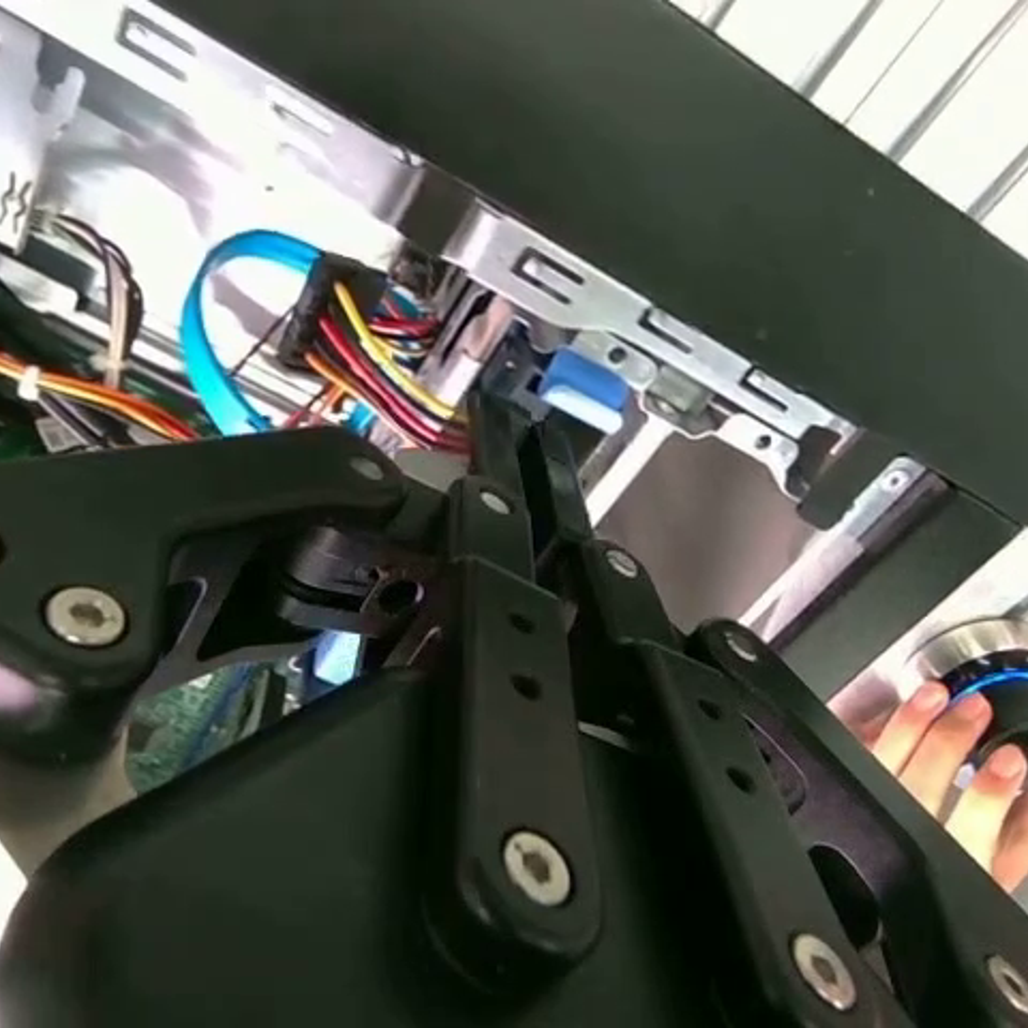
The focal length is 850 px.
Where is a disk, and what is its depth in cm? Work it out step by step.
Location: (585, 382)
Edges: (543, 369), (623, 409)
Span in the image = √((623 − 543)² + (409 − 369)²) = 89 px
Actual span ≈ 1.7 cm
Distance from the camera = focal length × actual span ÷ span in the image = 850 × 1.7 ÷ 89 = 16.2 cm
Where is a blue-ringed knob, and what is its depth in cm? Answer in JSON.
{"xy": [1005, 694], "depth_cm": 36.9}
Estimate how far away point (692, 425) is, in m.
0.167
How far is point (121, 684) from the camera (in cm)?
7.0
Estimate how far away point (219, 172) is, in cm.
29.2
